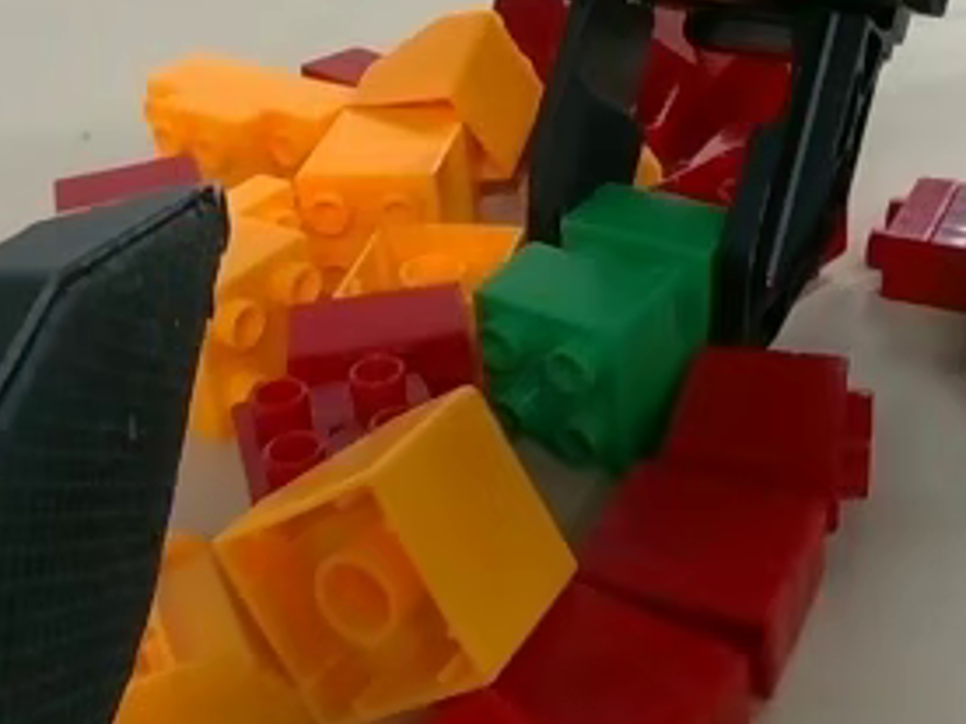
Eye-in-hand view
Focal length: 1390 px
What does the green block @ x=582, y=341 measure across, in mm? -> 35
So how far away from us is the green block @ x=582, y=341 in this picture, in mm? -> 227
